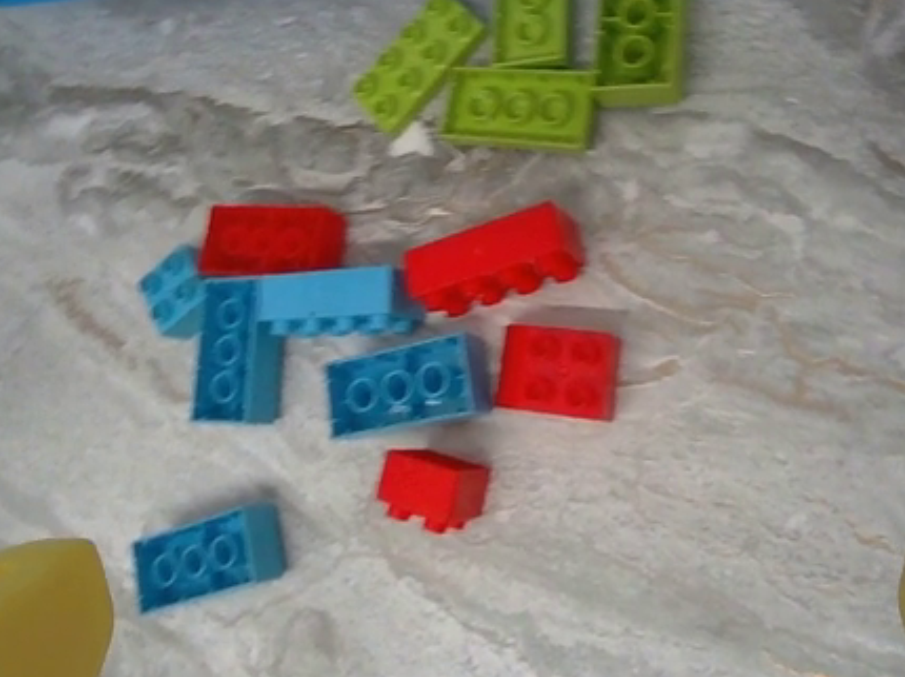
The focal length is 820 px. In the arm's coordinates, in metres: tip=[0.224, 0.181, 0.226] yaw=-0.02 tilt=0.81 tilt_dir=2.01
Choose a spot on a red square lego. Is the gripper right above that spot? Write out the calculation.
Red square lego: pixel (556, 368)
Where the gripper would land: (764, 505)
Error right in the picture ≈ -0.066 m
Error up in the picture ≈ 0.049 m
Picture right, in the arm's axes = (cos(yaw), sin(yaw)) = (cos(-0.02), sin(-0.02)) = (1.000, -0.020)
Picture up, in the arm's axes = (-sin(yaw), cos(yaw)) = (0.020, 1.000)
Move = error right × picture right + error up × picture up = -0.066 × (1.000, -0.020) + 0.049 × (0.020, 1.000) = (-0.065, 0.050) m
New position = tip + move = (0.224, 0.181) + (-0.065, 0.050) = (0.159, 0.231) m
Distance to move = √((-0.065)² + 0.050²) = 0.082 m
Lined up (within 0.02 m)? 0.082 ≥ 0.02, so no
